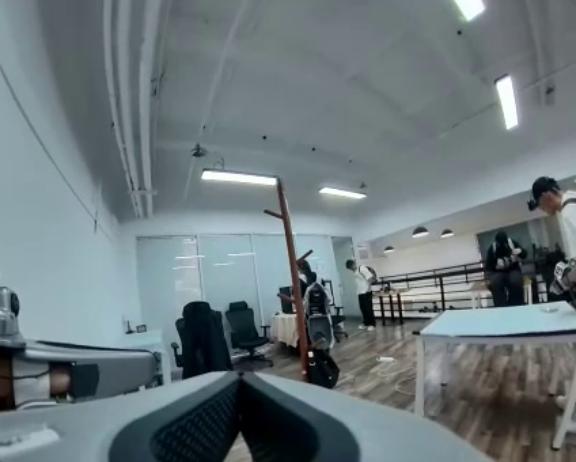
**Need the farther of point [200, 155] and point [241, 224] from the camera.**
point [241, 224]

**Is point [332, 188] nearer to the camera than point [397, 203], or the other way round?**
point [332, 188]

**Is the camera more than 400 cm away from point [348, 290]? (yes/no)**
yes

